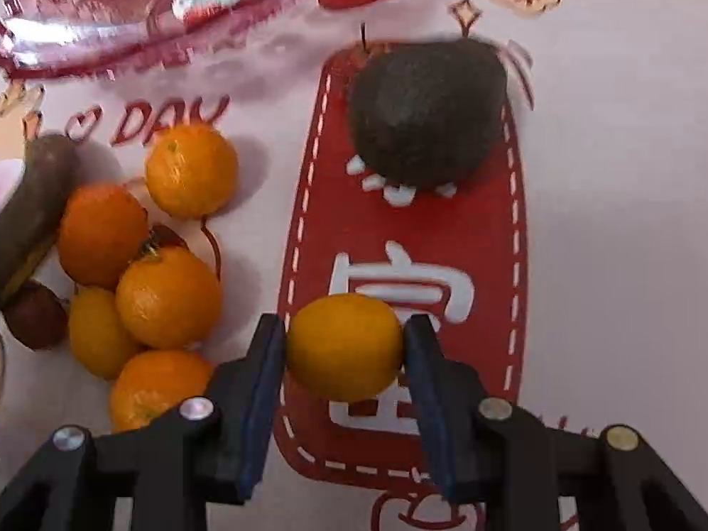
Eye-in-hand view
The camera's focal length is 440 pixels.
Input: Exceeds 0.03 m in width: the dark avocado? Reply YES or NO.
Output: YES
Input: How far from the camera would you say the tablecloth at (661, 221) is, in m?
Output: 0.158
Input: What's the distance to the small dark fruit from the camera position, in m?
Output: 0.151
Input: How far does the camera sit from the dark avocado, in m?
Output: 0.139
